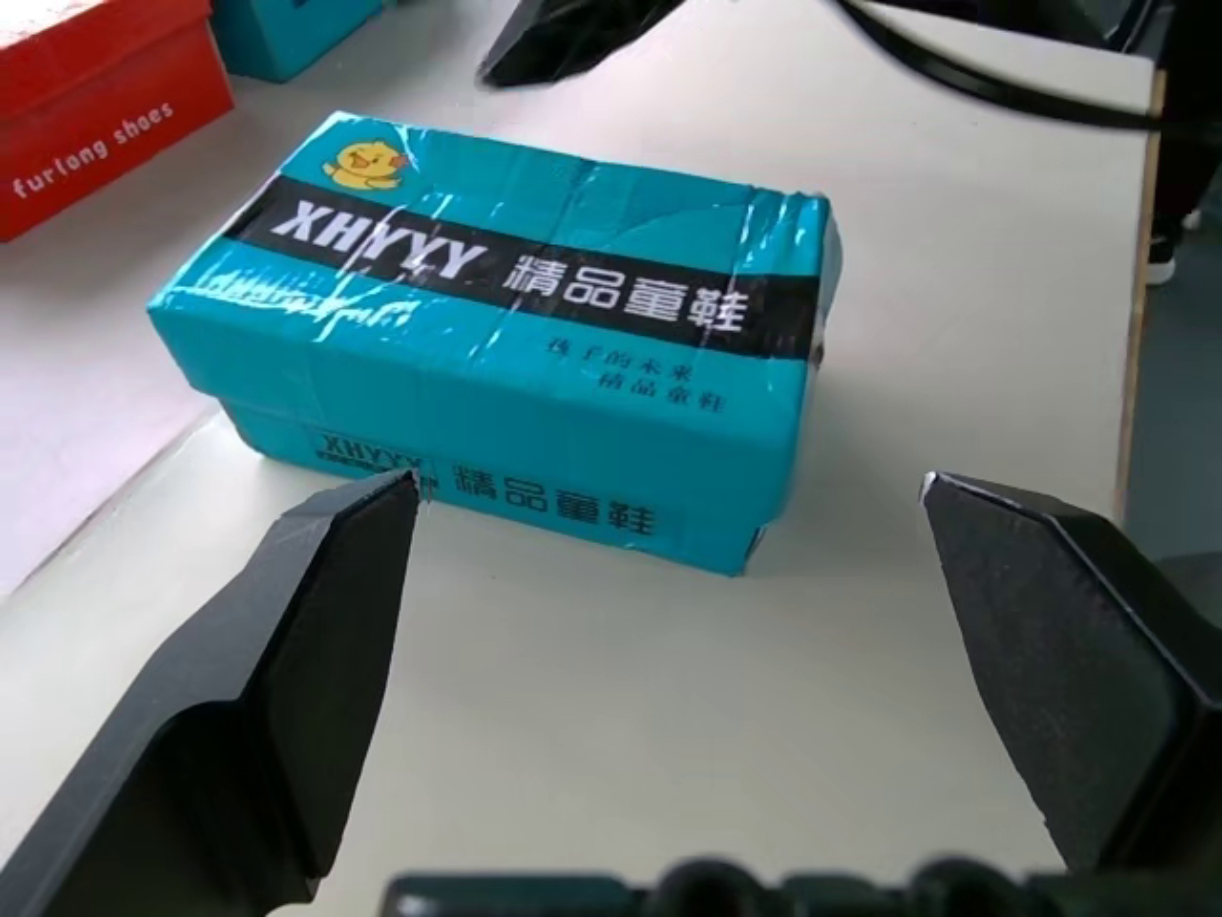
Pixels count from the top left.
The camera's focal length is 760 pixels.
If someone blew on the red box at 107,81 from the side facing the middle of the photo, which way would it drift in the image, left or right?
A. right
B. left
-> B.
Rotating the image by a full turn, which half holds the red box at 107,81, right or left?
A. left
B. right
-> A.
